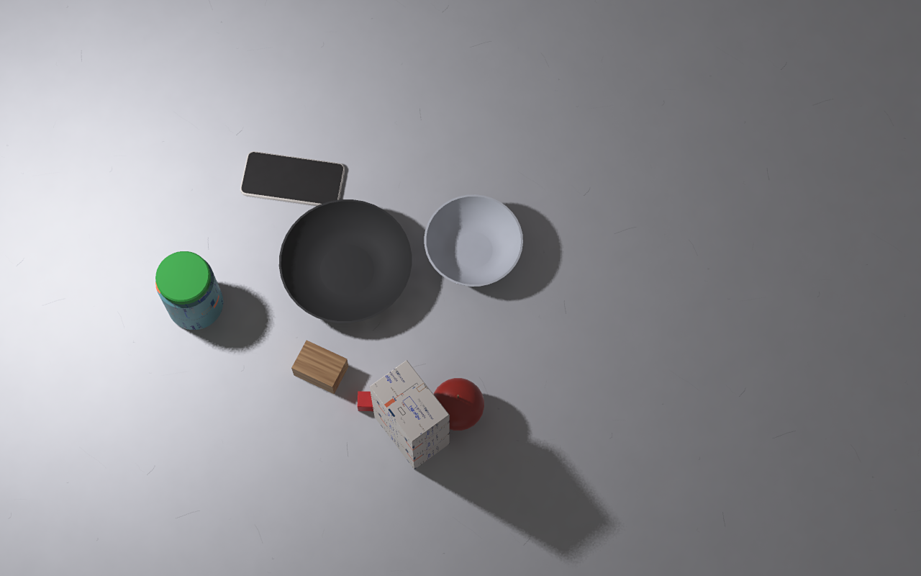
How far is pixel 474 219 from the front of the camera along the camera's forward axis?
2.24m

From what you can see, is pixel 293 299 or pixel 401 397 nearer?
pixel 401 397

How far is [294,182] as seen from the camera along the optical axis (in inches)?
89.08

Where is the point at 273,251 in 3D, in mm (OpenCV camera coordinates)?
(-276, -54, 2233)

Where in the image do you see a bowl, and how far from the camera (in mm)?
(345, 261), 2225 mm

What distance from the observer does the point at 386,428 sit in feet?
6.91

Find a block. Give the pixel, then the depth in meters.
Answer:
(364, 401), 2.132 meters

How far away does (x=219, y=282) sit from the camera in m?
2.22

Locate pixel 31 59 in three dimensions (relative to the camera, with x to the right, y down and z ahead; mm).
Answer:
(-663, -353, 2338)

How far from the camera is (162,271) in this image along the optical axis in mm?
2092

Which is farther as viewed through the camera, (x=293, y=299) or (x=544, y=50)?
(x=544, y=50)

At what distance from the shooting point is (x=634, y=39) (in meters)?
2.36

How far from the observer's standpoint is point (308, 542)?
6.845 feet

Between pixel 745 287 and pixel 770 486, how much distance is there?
296 millimetres

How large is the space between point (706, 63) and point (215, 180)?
0.78 meters

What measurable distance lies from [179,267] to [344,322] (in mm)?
243

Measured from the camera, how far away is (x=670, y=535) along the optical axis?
6.871ft

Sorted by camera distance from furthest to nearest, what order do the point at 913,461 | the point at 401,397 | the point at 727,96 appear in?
1. the point at 727,96
2. the point at 913,461
3. the point at 401,397

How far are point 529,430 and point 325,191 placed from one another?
0.47 meters
